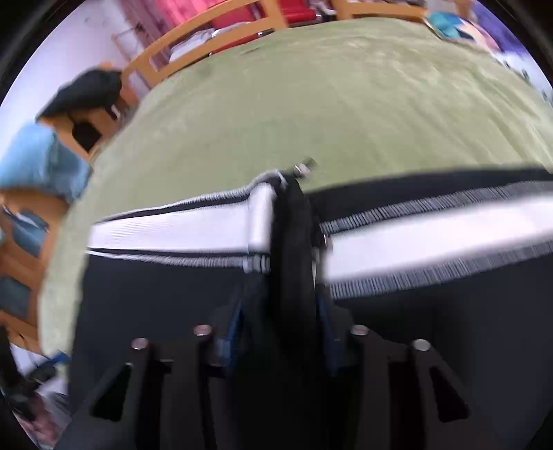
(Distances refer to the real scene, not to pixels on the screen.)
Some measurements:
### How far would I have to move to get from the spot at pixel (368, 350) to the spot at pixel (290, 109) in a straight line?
Estimated: 27.6 centimeters.

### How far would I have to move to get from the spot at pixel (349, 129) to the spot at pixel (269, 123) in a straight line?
Estimated: 10.5 centimeters.

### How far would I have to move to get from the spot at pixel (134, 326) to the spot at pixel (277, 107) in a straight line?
Estimated: 31.3 centimeters.

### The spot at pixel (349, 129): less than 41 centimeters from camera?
Yep

